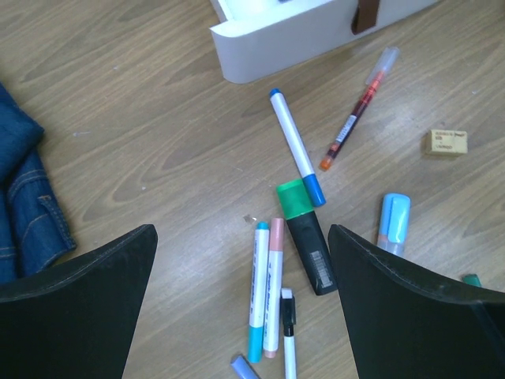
- Should the TCP slide left or right to align with the light-blue highlighter at x=393, y=221?
[A] left
[B] right
- B
- Say whether the arm needs to shift left or right to align with the teal-capped pen at x=259, y=292.
[A] right
[B] left
- A
- how far to the red pen at x=359, y=110 from the fingertips
[A] 5.9 inches
[B] 16.2 inches
[C] 8.3 inches
[D] 11.6 inches
- C
- Quick one: lateral offset from the jaws to the green cap at x=295, y=199?
[A] left: 1.7 inches
[B] right: 1.7 inches
- B
- If I wanted my jaws lined up with the tan eraser at x=445, y=142, how far would I slide sideways?
[A] right: 7.3 inches
[B] left: 7.3 inches
- A
- For alignment with the blue-capped white marker at x=297, y=147, is a left correction of the hand required?
[A] No
[B] Yes
- A
